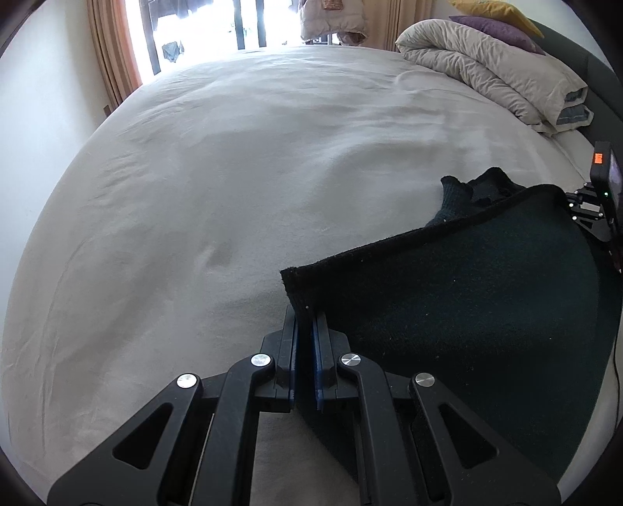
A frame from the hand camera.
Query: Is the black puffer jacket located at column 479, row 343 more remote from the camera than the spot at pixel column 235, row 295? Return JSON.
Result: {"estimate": null}
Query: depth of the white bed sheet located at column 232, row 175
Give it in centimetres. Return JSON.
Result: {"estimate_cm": 19.9}
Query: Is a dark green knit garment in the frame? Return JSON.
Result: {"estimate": true}
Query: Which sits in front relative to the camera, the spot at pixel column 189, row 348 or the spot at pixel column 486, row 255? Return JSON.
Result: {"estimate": "spot at pixel column 189, row 348"}
